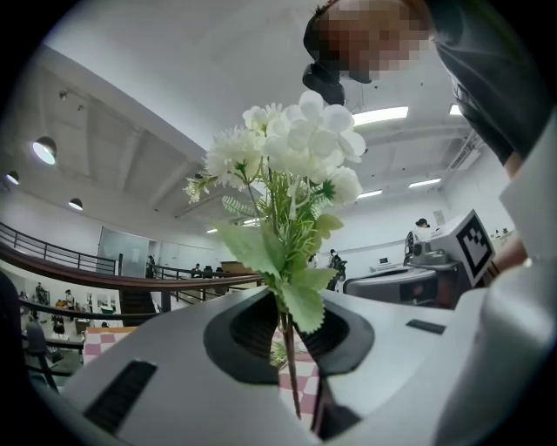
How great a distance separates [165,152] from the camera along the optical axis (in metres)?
2.44

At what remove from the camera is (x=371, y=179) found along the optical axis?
385.6cm

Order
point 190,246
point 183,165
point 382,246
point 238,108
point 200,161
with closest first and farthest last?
point 200,161, point 238,108, point 183,165, point 382,246, point 190,246

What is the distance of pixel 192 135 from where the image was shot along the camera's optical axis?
1.02 meters

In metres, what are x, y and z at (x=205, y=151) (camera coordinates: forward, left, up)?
(1.158, 0.770, 0.738)

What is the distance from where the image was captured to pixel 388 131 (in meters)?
2.11

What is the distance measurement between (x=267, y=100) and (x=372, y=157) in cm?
305.4

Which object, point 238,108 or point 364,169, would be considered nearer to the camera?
point 238,108

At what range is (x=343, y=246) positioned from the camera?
516.0 centimetres

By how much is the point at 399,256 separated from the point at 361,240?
164.7 centimetres

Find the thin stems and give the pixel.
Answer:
[291,352]

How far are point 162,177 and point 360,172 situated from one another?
6.29m

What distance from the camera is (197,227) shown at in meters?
6.71

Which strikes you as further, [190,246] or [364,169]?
[190,246]

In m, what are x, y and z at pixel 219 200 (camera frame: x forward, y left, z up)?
(4.705, 2.299, 0.817)

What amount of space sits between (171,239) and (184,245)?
696mm

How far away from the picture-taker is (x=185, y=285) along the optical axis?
79.1 cm

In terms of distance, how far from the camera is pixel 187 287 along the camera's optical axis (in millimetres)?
794

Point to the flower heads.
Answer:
(291,144)
